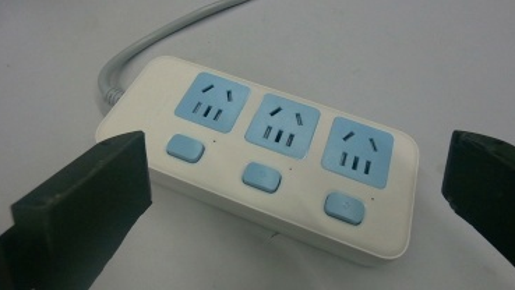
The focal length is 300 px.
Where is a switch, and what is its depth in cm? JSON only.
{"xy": [263, 177], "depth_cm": 14.8}
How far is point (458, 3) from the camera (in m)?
0.28
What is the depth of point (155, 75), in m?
0.18
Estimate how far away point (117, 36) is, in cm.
23.6
